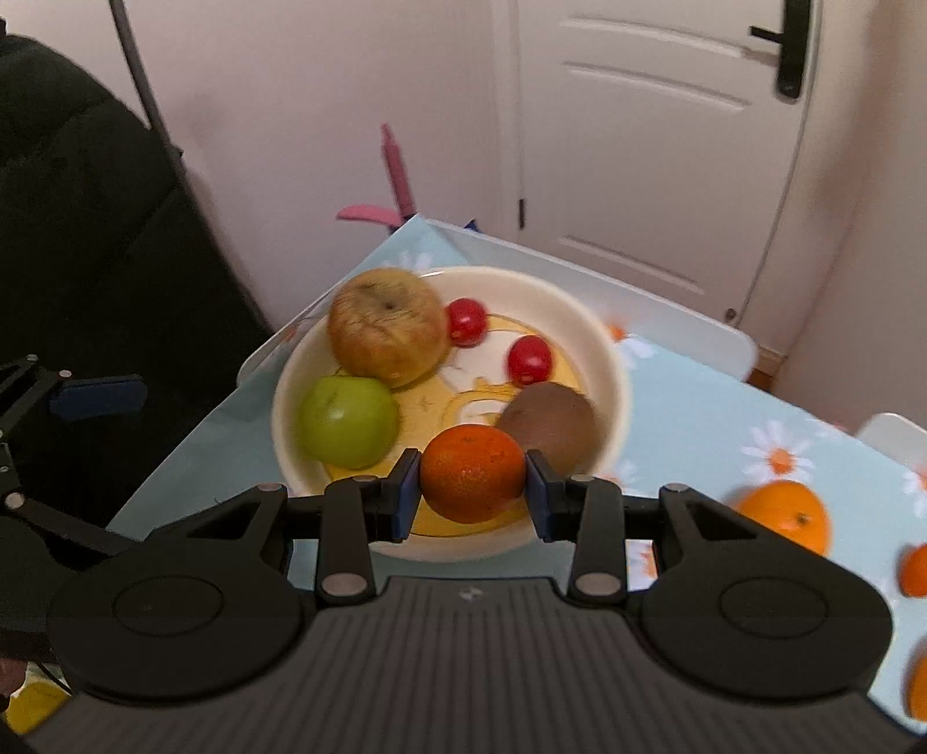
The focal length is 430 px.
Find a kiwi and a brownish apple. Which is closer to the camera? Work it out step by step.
Kiwi: pixel (556, 423), depth ~ 20.6 cm
Brownish apple: pixel (386, 333), depth ~ 22.7 cm
Comparison: 20.6 < 22.7
Closer: kiwi
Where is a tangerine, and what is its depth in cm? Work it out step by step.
Pixel: (471, 471)
Opposite edges: (472, 424), (472, 524)
Size in pixels = 524 - 424 = 100 px
Real size ~ 3.0 cm
Depth = focal length * real size / size in pixels = 430 * 3.0 / 100 = 12.9 cm
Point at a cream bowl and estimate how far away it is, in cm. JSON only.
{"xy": [601, 348], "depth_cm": 24.8}
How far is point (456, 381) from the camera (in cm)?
27.3
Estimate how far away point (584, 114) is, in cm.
100.1
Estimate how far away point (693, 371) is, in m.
0.264
